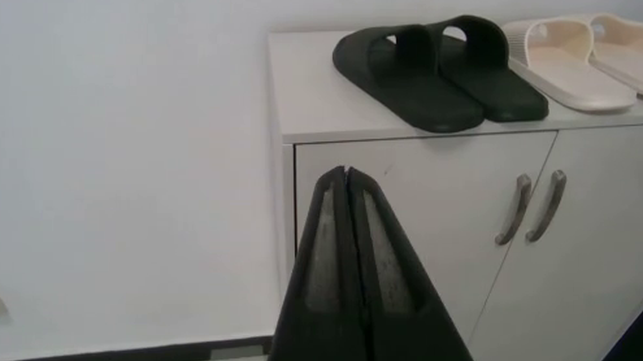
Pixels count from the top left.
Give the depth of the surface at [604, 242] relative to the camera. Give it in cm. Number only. 43.9
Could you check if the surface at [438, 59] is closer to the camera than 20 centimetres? Nope.
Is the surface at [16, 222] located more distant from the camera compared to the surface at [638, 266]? Yep.
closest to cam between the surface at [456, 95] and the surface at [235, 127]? surface at [456, 95]
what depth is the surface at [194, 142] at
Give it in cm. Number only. 57.1
